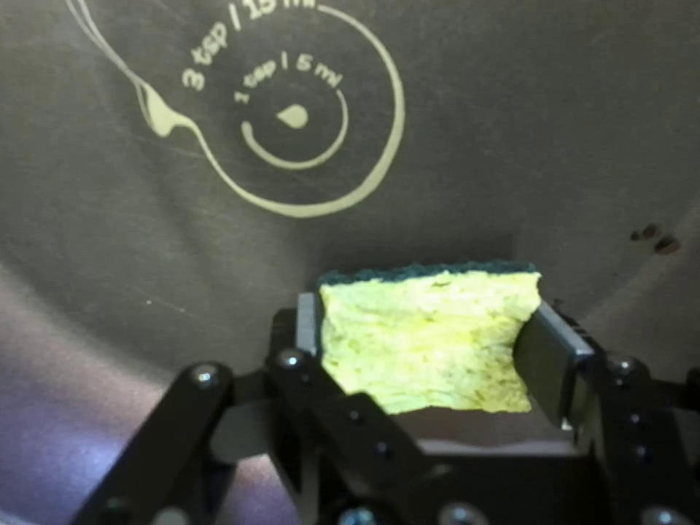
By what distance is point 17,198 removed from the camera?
160mm

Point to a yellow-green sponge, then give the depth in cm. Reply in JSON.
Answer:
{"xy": [424, 343], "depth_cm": 15.9}

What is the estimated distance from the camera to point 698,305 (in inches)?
6.27

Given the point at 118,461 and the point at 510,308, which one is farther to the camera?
the point at 510,308

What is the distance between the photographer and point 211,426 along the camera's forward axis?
98mm

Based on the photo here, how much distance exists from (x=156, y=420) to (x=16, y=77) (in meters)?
0.11

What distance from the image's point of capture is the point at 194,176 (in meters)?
0.15

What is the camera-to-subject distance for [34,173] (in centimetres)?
15.6

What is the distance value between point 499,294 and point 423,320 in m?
0.02

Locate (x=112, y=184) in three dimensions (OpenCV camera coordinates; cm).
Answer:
(-7.1, -2.4, 15.7)

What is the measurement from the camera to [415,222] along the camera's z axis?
159mm

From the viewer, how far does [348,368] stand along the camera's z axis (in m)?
0.16

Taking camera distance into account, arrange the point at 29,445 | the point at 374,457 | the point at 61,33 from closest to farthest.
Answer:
the point at 374,457 → the point at 61,33 → the point at 29,445

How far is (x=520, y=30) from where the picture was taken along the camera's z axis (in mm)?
131

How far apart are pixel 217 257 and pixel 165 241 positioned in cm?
1.7

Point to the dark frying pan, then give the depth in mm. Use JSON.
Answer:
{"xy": [67, 182], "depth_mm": 157}

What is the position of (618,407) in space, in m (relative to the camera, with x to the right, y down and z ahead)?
(0.050, 0.027, 0.103)

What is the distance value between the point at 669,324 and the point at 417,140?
0.09 meters

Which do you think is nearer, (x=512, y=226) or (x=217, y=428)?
(x=217, y=428)
